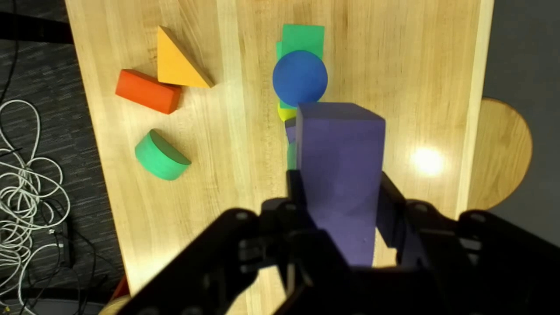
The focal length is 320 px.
In the real world, how wide is the green half-round block at (162, 160)? Reply in plain English. 51 mm, roughly.
Estimate the physical length of the green half-round block at (162, 160) from the picture. Reply in plain English. Roughly 76 mm at its longest.
Estimate depth: the orange triangular block at (180, 71). Reply in plain English. Roughly 438 mm.
